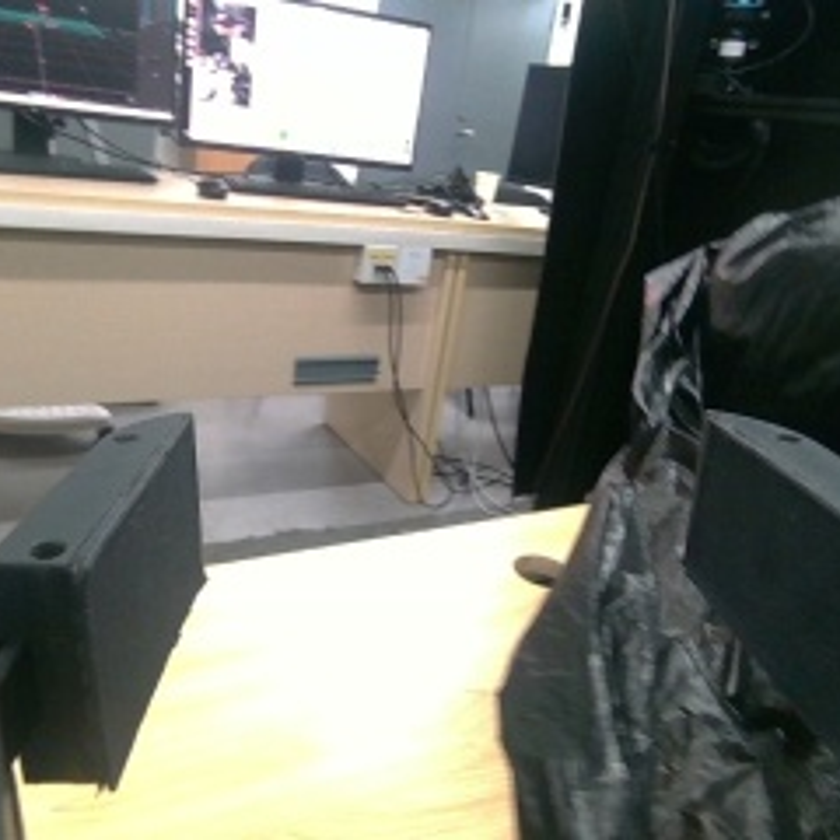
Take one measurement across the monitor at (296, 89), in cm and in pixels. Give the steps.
Physical size ≈ 61.0 cm
Edge pixels: (187, 85), (422, 94)
Apparent size = sqrt((422 - 187)^2 + (94 - 85)^2) = 235 px
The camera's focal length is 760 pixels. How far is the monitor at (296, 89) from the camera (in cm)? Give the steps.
Depth = focal length * physical size / apparent size = 760 * 61.0 / 235 = 197.3 cm
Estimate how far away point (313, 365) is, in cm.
174.2
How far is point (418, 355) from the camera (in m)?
1.855
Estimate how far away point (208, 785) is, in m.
0.389
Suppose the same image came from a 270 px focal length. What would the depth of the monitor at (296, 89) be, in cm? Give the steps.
Depth = focal length * physical size / apparent size = 270 * 61.0 / 235 = 70.1 cm
